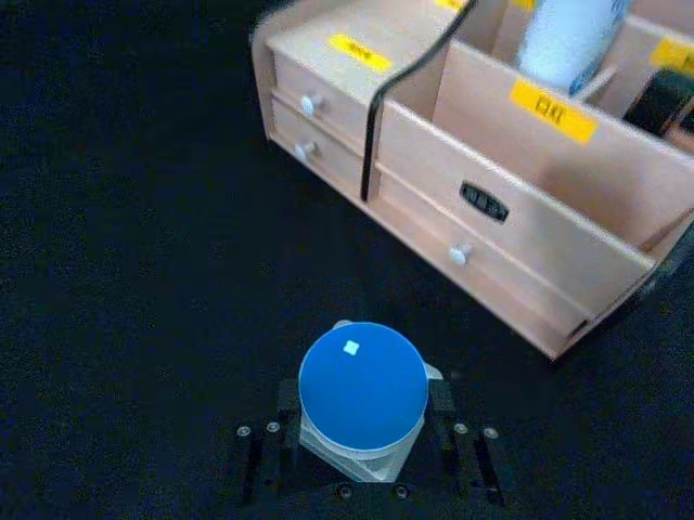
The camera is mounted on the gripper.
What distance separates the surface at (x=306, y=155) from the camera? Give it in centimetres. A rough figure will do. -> 32 centimetres
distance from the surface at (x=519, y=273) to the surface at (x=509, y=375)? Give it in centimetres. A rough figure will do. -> 6 centimetres
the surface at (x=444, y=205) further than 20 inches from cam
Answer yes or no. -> no
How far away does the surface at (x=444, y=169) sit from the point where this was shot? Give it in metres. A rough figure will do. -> 0.24 metres
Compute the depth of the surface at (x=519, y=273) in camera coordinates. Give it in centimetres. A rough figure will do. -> 25 centimetres
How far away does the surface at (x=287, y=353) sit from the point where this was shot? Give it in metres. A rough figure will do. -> 0.25 metres
